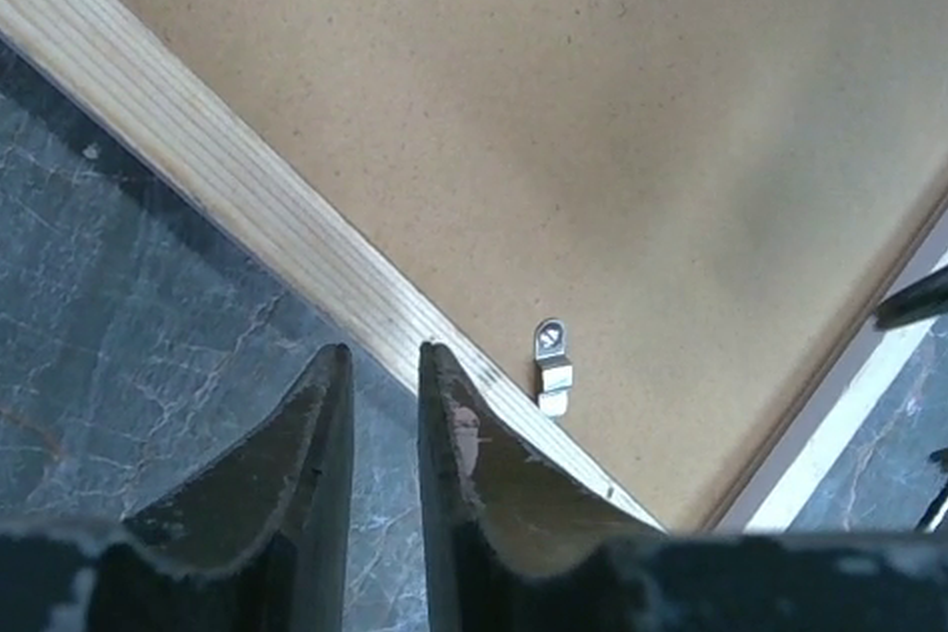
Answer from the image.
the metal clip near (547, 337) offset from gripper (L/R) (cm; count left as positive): -4
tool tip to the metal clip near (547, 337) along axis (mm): 26
